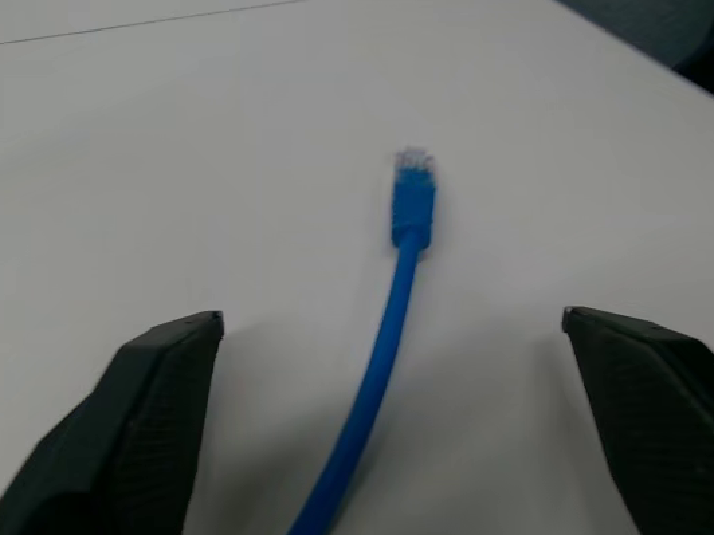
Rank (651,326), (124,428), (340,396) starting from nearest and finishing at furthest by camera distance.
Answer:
(124,428) → (651,326) → (340,396)

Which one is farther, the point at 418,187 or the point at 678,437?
the point at 418,187

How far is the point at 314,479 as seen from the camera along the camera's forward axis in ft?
0.336

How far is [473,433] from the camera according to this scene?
11.0 cm

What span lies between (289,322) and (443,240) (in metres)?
0.051

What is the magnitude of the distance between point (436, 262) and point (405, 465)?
58mm

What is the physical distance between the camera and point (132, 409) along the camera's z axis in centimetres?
6.3

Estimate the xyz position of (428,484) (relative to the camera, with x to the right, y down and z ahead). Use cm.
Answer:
(1.4, 4.3, 10.4)

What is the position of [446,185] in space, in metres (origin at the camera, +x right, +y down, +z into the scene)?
(0.028, -0.025, 0.167)

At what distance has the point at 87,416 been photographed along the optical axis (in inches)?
2.44

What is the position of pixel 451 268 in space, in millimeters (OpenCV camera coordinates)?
(25, 0, 143)

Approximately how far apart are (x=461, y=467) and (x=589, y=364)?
0.108ft

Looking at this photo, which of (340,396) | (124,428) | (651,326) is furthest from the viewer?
(340,396)

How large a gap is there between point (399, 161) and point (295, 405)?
87 mm

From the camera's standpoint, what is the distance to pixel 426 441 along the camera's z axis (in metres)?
0.109

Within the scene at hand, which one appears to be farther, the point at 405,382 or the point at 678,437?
the point at 405,382

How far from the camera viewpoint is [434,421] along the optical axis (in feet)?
0.368

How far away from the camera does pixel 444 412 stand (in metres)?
0.114

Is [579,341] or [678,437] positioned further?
[579,341]

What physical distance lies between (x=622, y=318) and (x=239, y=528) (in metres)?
0.077

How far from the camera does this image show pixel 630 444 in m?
0.080

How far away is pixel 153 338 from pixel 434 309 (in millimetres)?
73

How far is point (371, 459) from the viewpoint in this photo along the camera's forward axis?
0.106m
